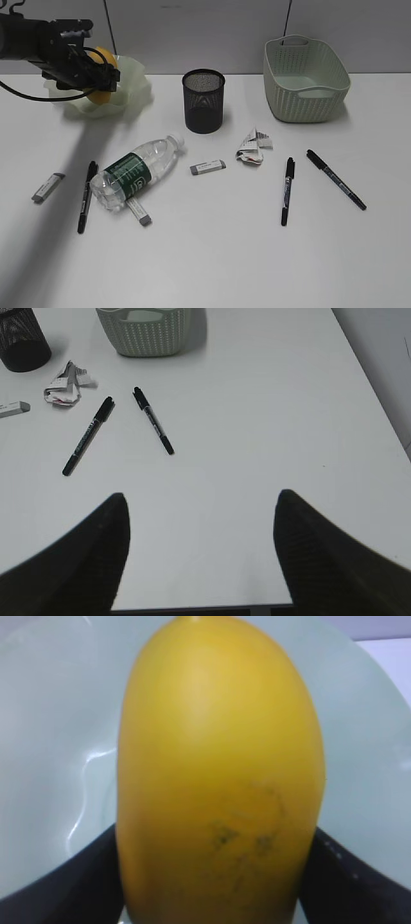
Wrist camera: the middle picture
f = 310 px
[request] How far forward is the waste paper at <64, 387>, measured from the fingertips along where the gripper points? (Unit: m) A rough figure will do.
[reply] 0.37 m.
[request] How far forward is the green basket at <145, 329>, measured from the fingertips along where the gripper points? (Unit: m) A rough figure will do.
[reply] 0.42 m.
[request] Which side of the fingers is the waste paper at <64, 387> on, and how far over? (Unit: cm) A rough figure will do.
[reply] Left by 20 cm.
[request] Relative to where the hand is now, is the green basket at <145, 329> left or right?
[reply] Left.
